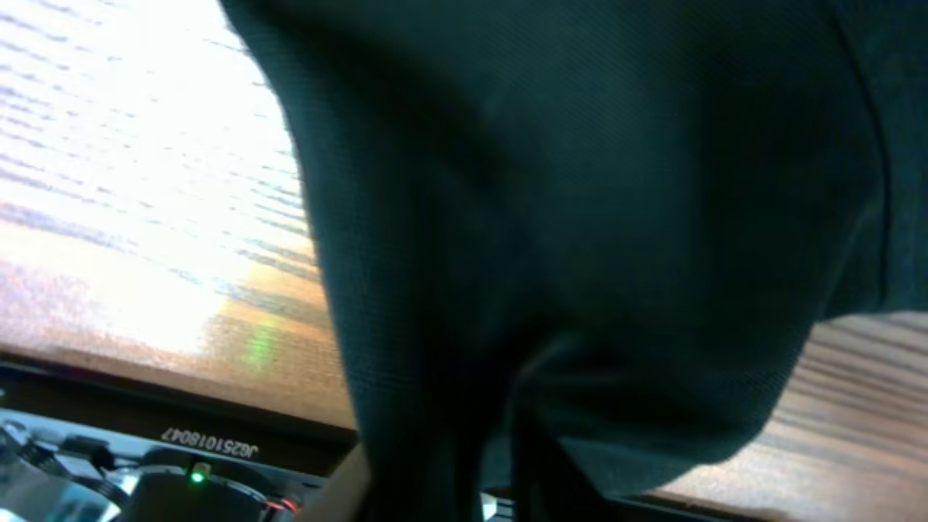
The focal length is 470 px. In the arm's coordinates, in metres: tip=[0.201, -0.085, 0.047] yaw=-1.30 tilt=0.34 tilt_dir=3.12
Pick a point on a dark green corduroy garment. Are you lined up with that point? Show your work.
Dark green corduroy garment: at (614, 174)
Where the gripper would land: (479, 263)
Offset right in the picture ≈ 0.032 m
Offset up in the picture ≈ 0.024 m
Picture right, in the arm's axes = (cos(yaw), sin(yaw)) = (cos(-1.30), sin(-1.30)) = (0.267, -0.964)
Picture up, in the arm's axes = (-sin(yaw), cos(yaw)) = (0.964, 0.267)
Move = offset right × picture right + offset up × picture up = 0.032 × (0.267, -0.964) + 0.024 × (0.964, 0.267) = (0.032, -0.024) m
New position = tip + move = (0.201, -0.085) + (0.032, -0.024) = (0.233, -0.109) m
Distance to move = √(0.032² + (-0.024)²) = 0.040 m
Lined up (within 0.02 m)? 0.040 ≥ 0.02, so no
